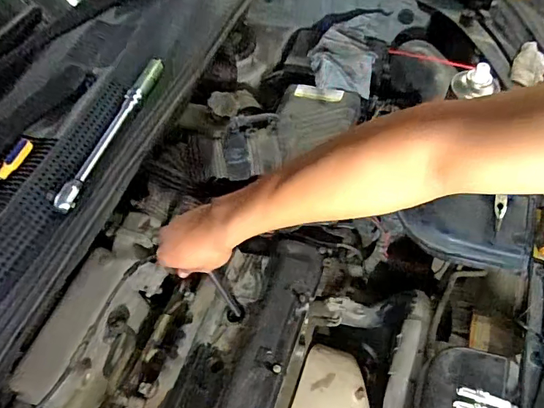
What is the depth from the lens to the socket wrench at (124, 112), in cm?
64.3
